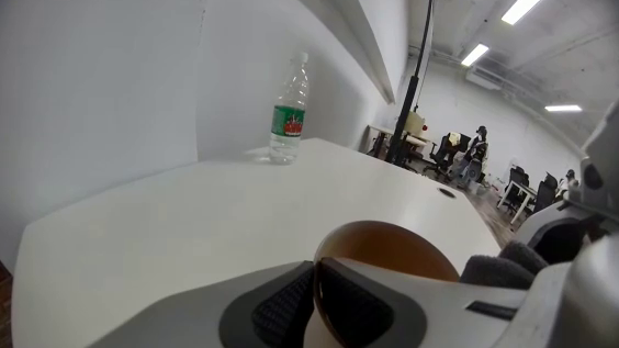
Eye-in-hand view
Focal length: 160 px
The physical width of the bottle comes out to 5.8 cm.
The camera sees the bottle at a depth of 30.1 cm.
